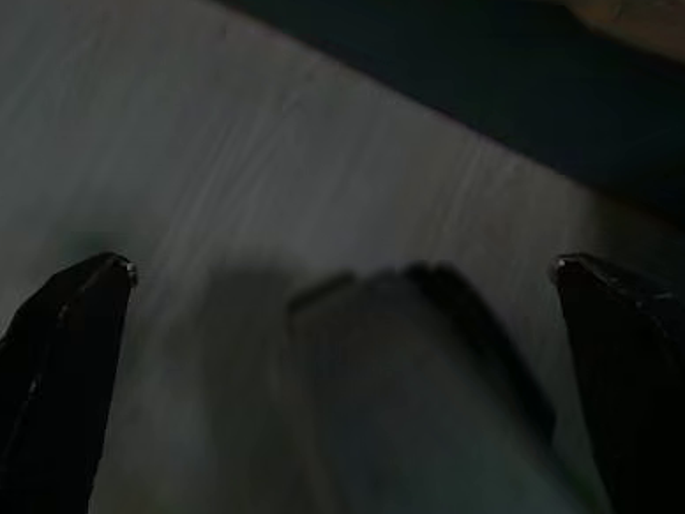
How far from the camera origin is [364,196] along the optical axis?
0.546m

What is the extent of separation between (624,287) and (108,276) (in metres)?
0.068

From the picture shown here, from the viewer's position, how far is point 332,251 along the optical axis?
536 mm

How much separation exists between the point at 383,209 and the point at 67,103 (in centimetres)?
25.6

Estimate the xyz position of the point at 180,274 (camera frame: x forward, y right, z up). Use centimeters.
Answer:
(52.3, -11.8, -1.3)

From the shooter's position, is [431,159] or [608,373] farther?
[431,159]

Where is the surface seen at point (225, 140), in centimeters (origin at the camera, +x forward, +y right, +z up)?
(54.1, -9.0, 8.9)

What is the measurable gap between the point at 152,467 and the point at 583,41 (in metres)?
0.388

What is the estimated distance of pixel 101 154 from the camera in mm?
530

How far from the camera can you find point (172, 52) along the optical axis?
0.550 metres

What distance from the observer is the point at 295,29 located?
0.554 meters

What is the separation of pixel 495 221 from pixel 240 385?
22.4 centimetres

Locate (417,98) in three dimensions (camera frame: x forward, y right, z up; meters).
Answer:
(0.557, 0.058, 0.124)

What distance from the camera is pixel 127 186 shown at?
0.528 meters

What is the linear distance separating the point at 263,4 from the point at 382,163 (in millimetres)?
154

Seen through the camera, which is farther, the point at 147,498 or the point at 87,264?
the point at 147,498

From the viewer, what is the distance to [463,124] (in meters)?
0.563

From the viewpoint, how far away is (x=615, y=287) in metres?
0.096

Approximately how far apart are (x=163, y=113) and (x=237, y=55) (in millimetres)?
75

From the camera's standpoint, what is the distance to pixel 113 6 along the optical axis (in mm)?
553

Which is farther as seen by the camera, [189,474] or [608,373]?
[189,474]
